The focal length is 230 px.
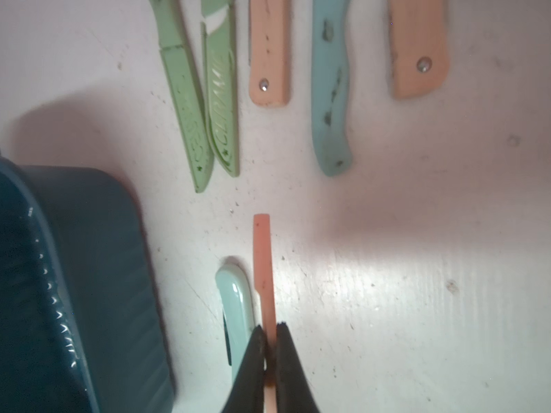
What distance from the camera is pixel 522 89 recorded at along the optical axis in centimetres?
10.3

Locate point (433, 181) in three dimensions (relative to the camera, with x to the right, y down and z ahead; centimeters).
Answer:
(8.1, -1.2, 12.0)

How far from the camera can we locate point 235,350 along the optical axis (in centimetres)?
17.1

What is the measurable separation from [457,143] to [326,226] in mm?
76

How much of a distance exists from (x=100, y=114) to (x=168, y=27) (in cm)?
9.0

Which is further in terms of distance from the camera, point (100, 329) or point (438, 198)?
point (100, 329)

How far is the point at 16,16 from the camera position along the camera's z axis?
19.8 centimetres

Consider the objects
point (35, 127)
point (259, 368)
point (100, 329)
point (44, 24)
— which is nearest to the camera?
point (259, 368)

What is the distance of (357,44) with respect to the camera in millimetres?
119

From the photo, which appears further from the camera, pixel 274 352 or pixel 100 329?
pixel 100 329

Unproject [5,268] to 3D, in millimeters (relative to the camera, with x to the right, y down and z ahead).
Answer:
(-260, 56, 221)

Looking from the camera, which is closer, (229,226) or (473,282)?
(473,282)

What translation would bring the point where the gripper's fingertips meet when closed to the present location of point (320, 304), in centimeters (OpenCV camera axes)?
(2.9, 0.9, 5.6)

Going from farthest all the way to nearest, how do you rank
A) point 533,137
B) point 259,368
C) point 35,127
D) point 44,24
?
point 35,127 > point 44,24 > point 533,137 > point 259,368

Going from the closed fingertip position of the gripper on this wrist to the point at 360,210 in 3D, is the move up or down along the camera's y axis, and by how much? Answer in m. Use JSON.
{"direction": "up", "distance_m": 0.048}

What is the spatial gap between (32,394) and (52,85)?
26.8 centimetres

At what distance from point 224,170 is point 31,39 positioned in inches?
8.25

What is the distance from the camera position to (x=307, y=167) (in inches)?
5.46

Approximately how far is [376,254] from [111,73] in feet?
0.722

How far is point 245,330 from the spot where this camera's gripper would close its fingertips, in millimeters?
79

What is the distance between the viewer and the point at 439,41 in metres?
0.102

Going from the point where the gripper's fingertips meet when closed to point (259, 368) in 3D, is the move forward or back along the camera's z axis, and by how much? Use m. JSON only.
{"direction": "back", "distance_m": 0.027}

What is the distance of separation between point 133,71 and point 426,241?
0.217 meters

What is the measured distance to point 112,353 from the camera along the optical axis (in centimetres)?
15.3

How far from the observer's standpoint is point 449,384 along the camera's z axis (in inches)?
5.31

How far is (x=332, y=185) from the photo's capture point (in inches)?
5.35

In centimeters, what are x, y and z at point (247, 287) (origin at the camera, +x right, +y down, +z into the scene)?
(-2.0, 5.3, 16.2)
